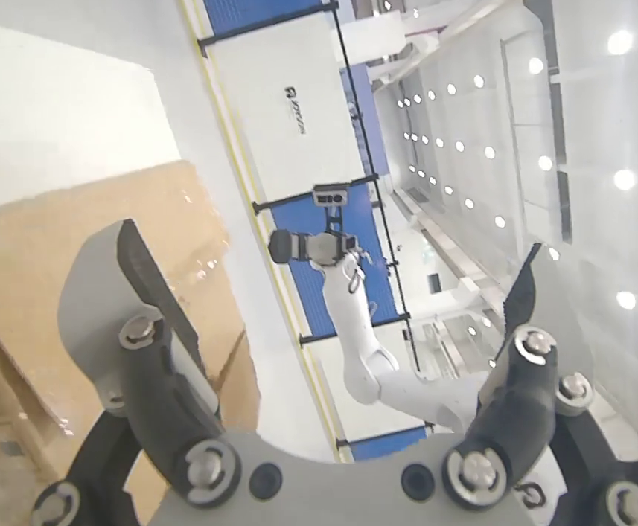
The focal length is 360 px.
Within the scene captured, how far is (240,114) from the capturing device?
9.542 feet

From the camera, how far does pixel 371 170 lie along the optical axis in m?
3.062

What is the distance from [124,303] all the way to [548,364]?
0.097 m

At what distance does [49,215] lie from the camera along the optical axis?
21.6 cm

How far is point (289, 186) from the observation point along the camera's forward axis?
10.274ft

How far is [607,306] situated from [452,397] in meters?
5.456

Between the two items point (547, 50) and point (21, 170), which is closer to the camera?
point (21, 170)

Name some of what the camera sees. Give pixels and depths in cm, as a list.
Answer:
- box (5, 306): 18.0 cm

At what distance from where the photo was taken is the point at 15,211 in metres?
0.194

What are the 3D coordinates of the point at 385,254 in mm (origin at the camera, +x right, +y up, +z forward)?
(634, 78, 3392)

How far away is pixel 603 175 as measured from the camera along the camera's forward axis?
161.54 inches

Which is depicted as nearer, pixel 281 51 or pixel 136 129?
pixel 136 129

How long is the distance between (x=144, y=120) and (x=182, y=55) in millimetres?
2222

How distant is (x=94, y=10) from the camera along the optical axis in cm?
155.5

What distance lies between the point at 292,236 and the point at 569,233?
570.6 centimetres

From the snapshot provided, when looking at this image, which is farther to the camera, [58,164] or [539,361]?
[58,164]

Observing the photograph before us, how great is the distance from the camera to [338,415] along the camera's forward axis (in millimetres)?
4050

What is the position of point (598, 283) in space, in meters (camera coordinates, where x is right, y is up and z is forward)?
(3.917, -0.313, 4.648)
